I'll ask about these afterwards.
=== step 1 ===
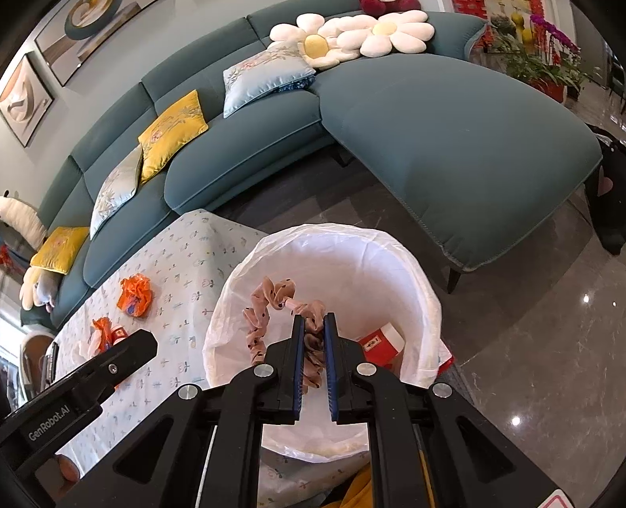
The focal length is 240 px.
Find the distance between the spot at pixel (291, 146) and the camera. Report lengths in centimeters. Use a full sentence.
The camera sees the spot at pixel (291, 146) at a depth of 87.6 centimetres.
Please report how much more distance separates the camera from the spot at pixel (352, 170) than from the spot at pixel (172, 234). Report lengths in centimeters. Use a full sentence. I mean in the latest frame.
The range offset of the spot at pixel (352, 170) beyond the spot at pixel (172, 234) is 58.0 centimetres.
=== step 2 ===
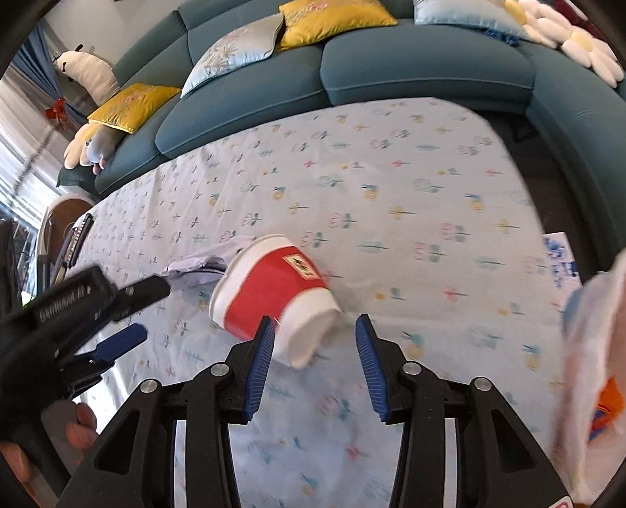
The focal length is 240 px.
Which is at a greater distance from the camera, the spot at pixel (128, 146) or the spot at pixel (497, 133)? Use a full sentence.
Comparing how far the spot at pixel (128, 146) and the spot at pixel (497, 133) are from the camera, the farther is the spot at pixel (128, 146).
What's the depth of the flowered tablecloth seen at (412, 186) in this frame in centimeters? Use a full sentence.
The flowered tablecloth seen at (412, 186) is at a depth of 20.7 centimetres.
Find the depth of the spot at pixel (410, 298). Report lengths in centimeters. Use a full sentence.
From the viewpoint of this photo, the spot at pixel (410, 298) is 16.6 centimetres away.
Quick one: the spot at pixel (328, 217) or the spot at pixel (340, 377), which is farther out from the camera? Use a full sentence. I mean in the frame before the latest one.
Looking at the spot at pixel (340, 377) and the spot at pixel (328, 217), the one further back is the spot at pixel (328, 217).
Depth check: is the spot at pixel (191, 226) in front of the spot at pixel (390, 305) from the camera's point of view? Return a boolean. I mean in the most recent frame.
False
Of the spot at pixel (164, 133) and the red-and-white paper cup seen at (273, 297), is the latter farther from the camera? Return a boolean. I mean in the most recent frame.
False
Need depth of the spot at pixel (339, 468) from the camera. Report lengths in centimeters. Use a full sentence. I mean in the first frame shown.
The spot at pixel (339, 468) appears at a camera distance of 22.0 centimetres.
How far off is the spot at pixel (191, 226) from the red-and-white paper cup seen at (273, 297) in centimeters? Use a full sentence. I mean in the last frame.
Between the red-and-white paper cup seen at (273, 297) and the spot at pixel (191, 226), the distance is 19.6 centimetres.
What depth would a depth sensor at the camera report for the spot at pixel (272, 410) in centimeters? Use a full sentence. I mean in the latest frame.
The distance from the camera to the spot at pixel (272, 410) is 15.9 centimetres.
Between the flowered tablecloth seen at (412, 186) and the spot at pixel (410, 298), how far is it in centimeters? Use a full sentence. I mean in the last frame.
Between the spot at pixel (410, 298) and the flowered tablecloth seen at (412, 186), the distance is 10.4 centimetres.
